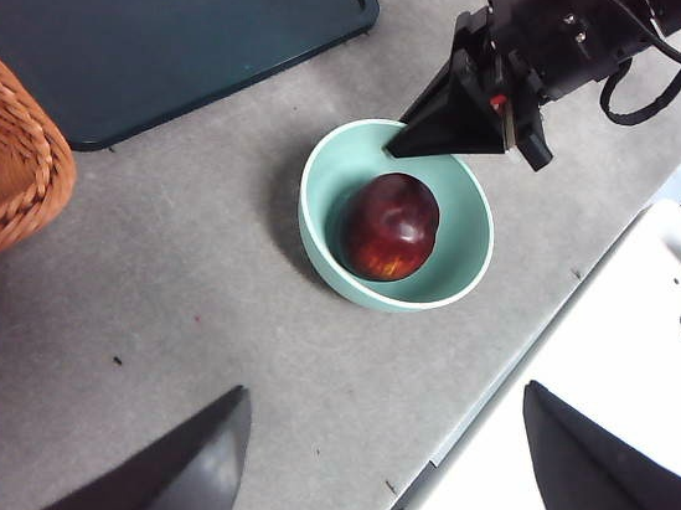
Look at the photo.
**Estimate the camera's range to the plum. Roughly is fine.**
31cm.

**Can you tell whether the plum is broader than 10cm? (Y/N)**
N.

